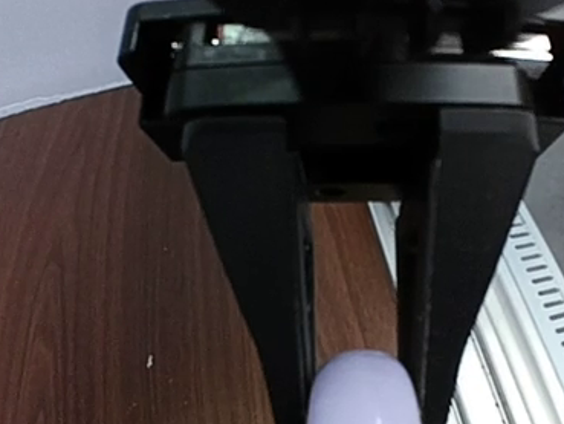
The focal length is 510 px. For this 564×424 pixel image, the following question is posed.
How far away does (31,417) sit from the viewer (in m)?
0.33

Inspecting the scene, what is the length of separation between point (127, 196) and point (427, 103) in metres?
0.42

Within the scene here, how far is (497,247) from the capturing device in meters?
0.09

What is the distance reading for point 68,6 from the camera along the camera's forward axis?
57.1 cm

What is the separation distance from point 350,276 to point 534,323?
5.48 inches

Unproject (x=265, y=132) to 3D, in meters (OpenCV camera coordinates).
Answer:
(-0.003, -0.014, 0.091)

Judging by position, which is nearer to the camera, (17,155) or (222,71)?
(222,71)

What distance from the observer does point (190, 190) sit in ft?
1.51

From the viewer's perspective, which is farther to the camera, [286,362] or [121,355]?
[121,355]

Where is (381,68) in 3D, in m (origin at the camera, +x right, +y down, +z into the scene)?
(0.018, -0.026, 0.090)

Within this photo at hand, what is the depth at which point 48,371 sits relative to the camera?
358 mm

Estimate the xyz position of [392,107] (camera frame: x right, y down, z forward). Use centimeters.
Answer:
(2.0, -1.9, 9.1)

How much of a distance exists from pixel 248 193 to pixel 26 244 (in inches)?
16.76

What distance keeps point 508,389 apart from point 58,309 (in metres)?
0.34

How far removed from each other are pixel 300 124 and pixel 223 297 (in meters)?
0.30

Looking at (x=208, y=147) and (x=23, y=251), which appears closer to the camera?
(x=208, y=147)

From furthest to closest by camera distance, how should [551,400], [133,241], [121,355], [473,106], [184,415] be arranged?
[133,241] → [121,355] → [184,415] → [551,400] → [473,106]

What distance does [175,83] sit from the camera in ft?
0.31

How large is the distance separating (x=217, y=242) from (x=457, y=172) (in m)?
0.05

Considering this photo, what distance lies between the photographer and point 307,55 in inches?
3.63

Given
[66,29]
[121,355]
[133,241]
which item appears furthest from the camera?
[66,29]

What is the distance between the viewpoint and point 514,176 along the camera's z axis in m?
0.09

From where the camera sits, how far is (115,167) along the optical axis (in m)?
0.50
